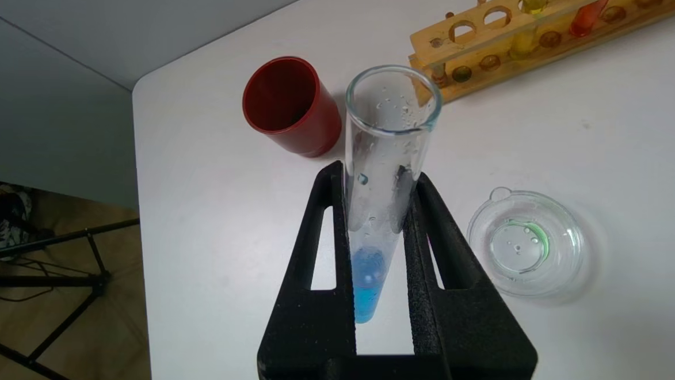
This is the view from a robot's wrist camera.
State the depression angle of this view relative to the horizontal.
roughly 66°
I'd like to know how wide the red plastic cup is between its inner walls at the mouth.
roughly 0.076 m
